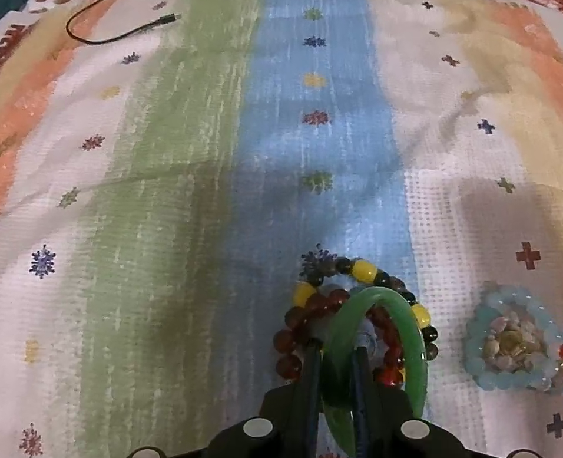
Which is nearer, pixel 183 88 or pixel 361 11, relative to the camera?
pixel 183 88

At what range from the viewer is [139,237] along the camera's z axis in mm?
219

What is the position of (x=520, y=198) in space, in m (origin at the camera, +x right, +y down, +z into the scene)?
(0.172, -0.027, 0.222)

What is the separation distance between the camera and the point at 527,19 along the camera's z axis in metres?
0.39

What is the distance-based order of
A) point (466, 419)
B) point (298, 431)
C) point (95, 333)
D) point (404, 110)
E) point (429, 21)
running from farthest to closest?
point (429, 21) → point (404, 110) → point (95, 333) → point (466, 419) → point (298, 431)

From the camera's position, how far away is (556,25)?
0.39 metres

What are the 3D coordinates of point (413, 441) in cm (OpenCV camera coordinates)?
(2.6, 4.4, 6.2)

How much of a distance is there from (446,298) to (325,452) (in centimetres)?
11.1

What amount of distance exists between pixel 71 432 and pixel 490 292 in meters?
0.27

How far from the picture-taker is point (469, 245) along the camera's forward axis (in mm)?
207

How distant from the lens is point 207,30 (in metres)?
0.34

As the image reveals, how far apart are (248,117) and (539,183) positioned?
0.23 m

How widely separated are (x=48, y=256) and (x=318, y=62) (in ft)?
0.88

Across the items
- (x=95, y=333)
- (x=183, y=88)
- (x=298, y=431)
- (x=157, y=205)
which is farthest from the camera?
(x=183, y=88)

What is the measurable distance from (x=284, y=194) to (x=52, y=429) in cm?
20.9

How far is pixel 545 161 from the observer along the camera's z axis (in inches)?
9.41

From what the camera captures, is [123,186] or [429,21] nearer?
[123,186]

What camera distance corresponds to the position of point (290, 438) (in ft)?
0.23

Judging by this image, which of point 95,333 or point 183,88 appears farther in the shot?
point 183,88

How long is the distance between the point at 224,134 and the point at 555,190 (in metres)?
0.26

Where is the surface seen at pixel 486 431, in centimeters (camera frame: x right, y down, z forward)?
(11.1, 11.0, 15.3)

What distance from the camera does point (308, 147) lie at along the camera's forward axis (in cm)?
25.2

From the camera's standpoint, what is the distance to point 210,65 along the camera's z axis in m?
0.31
